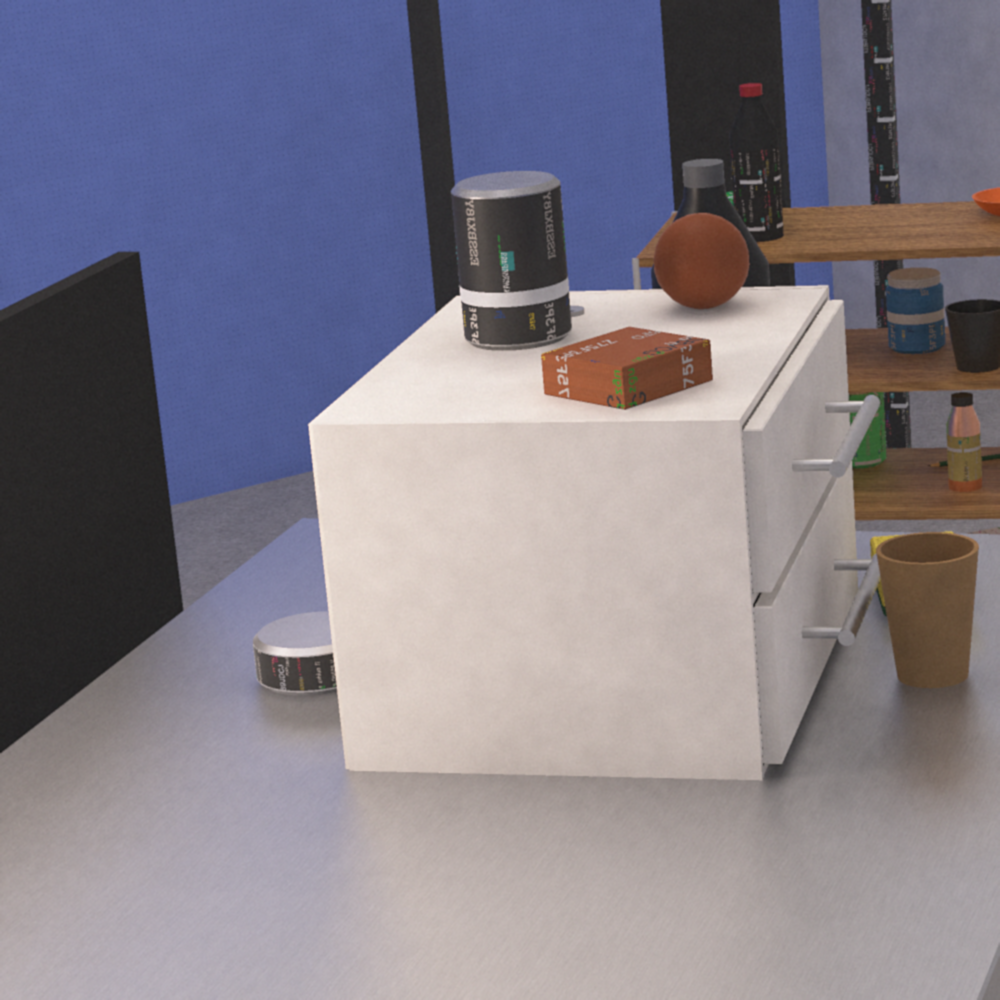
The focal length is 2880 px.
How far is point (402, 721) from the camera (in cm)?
185.0
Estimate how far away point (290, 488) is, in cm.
558.9
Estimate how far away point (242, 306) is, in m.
5.539
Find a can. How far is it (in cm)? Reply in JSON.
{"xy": [296, 655], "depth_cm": 199.9}
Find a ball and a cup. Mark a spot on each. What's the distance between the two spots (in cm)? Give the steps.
Ball: at (701, 261), depth ≈ 197.5 cm
Cup: at (929, 605), depth ≈ 189.8 cm
Gap in the image plane ≈ 27.4 cm
Depth gap = 197.5 − 189.8 = 7.7 cm
Straight-line distance = √(gap in the image plane² + depth gap²) = √(27.4² + 7.7²) = 28.5 cm
